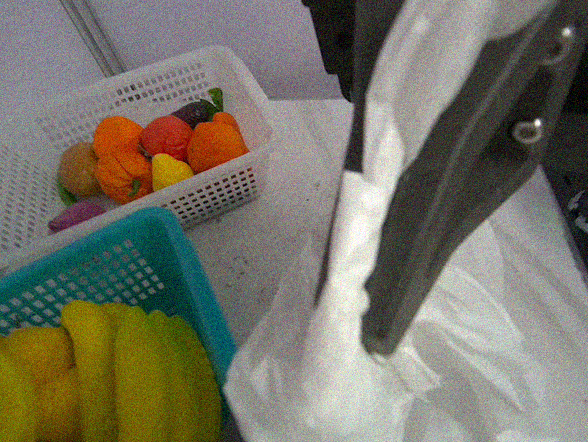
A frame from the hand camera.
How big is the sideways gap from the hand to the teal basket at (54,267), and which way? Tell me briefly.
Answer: Just about 23.3 cm to the left.
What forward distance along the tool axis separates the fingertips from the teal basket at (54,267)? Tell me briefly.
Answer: 18.9 cm in the pointing direction.
